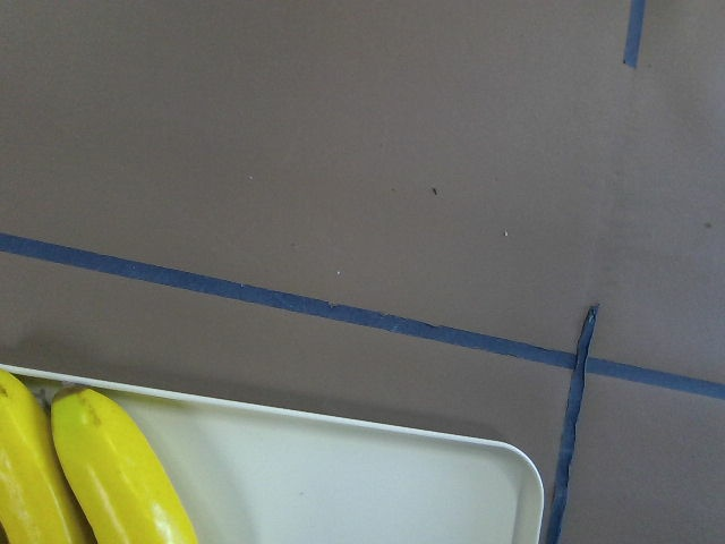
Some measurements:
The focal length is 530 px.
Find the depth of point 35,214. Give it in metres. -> 0.298 m
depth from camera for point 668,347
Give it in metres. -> 0.353 m
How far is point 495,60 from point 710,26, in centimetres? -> 16.8 cm
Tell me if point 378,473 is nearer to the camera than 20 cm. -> no
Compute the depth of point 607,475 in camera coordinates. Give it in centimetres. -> 34.1 cm
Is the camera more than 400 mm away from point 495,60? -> no
